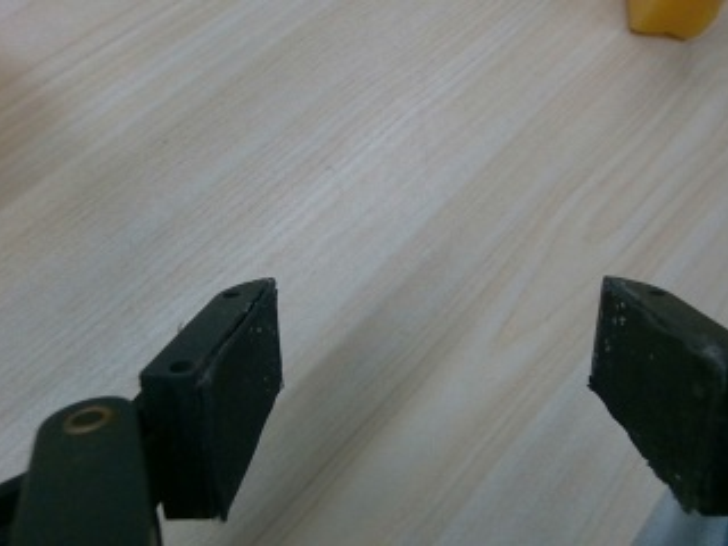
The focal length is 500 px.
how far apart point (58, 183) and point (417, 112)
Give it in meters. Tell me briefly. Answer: The real-world distance between point (58, 183) and point (417, 112) is approximately 0.115 m.
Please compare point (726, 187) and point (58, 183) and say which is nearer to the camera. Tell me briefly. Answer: Between point (726, 187) and point (58, 183), the lens is nearest to point (58, 183).
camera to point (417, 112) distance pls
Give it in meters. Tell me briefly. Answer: Point (417, 112) has a depth from the camera of 0.172 m.
